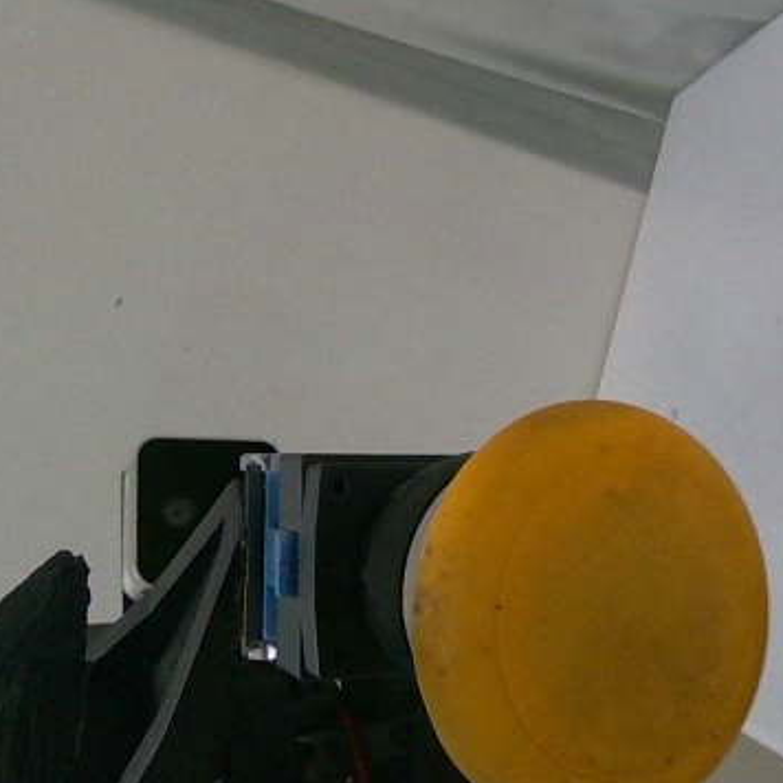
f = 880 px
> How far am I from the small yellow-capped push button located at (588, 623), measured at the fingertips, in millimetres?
27mm
